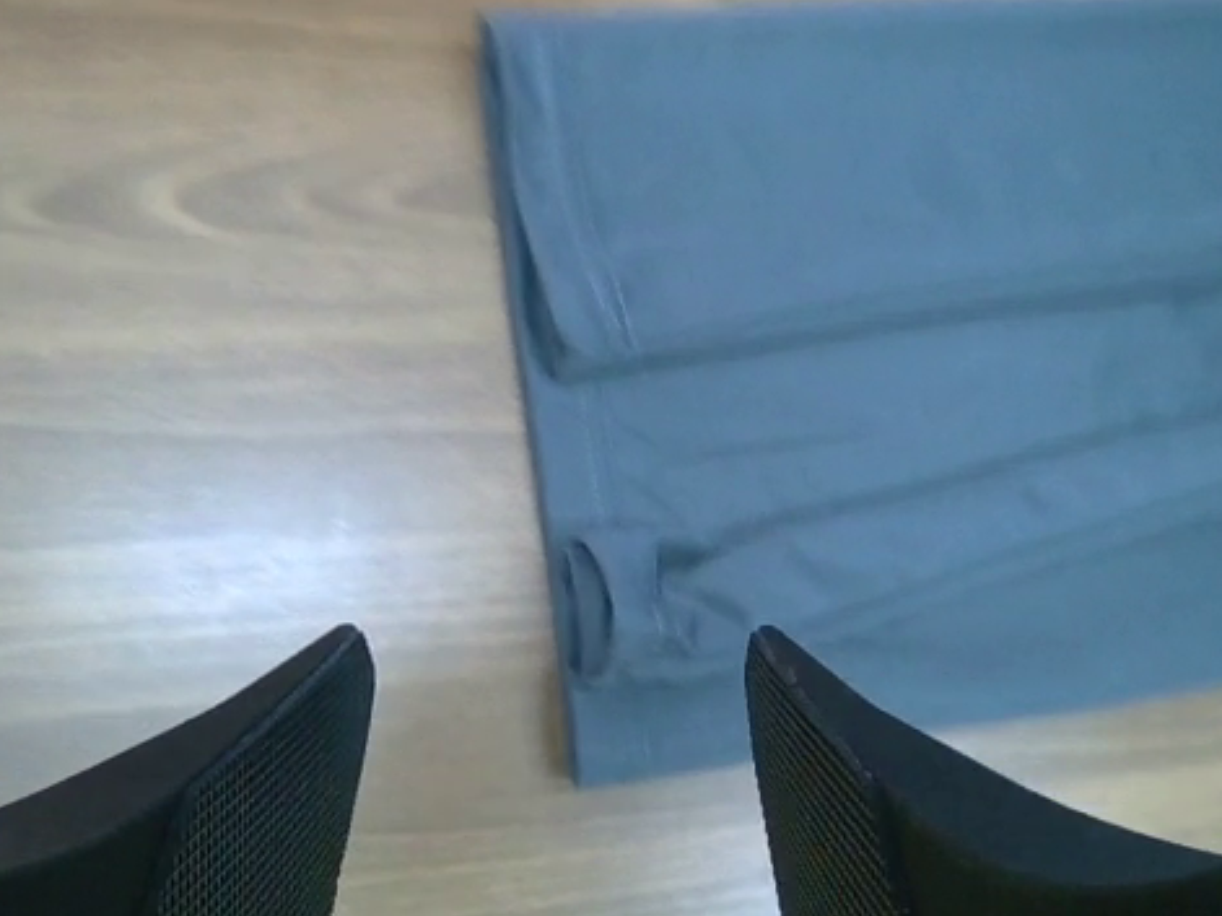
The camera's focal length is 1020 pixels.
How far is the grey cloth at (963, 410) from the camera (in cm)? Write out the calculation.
True size ≈ 21.6 cm
Opposite edges: (949, 1), (975, 720)
Size in the image = √((975 - 949)² + (720 - 1)²) = 719 px
Depth = focal length · true size / size in the image = 1020 · 21.6 / 719 = 30.6 cm
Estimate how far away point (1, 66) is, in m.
0.262
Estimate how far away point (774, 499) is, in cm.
28.2
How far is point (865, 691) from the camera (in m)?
0.280
